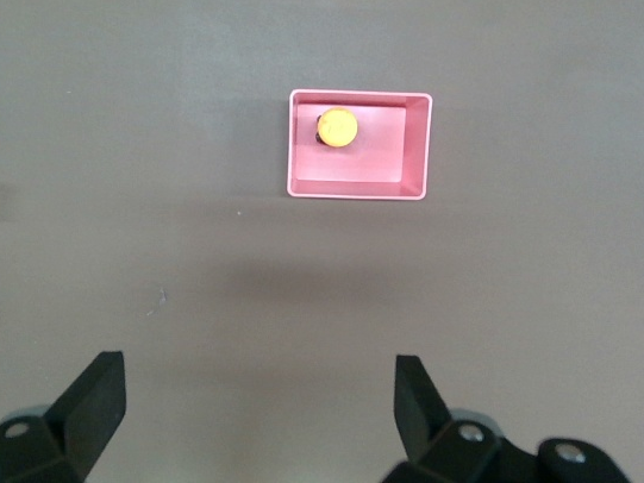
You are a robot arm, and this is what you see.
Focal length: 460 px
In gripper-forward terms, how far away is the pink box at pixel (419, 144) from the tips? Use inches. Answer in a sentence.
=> Ignoring sideways offset, the pink box at pixel (419, 144) is ahead of the fingertips along the gripper's pointing direction by 13.2 in.
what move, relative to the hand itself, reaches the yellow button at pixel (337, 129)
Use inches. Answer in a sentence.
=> My fingers reach the yellow button at pixel (337, 129) once I move 2.2 in to the right, 3.7 in up and 11.9 in forward.
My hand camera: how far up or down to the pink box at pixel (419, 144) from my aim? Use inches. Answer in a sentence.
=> The TCP, moving up or down in the tool frame to center on the pink box at pixel (419, 144), needs to go 3.1 in up.
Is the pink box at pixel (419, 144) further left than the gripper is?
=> No.
